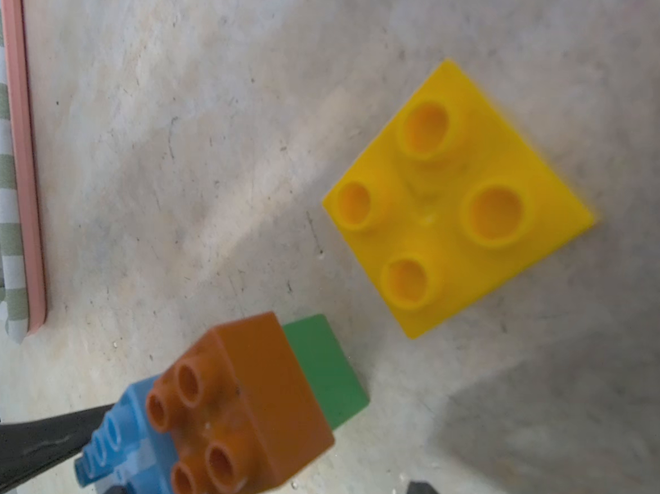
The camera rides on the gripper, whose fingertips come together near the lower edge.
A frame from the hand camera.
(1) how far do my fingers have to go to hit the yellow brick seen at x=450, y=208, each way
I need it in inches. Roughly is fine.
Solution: 1 to the right; 3 up; 0 back
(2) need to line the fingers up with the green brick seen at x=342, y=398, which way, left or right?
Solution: right
